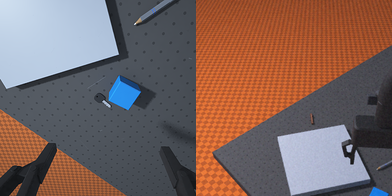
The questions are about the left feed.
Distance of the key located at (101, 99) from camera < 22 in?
yes
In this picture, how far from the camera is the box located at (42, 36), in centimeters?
Depth: 24.8 cm.
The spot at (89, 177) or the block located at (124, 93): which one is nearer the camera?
The block located at (124, 93) is in front.
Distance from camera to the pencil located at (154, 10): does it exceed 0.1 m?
yes
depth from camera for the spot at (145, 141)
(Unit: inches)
Somewhere near 13.6 in.
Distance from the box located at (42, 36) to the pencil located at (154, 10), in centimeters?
Roughly 19.2 cm in a straight line.
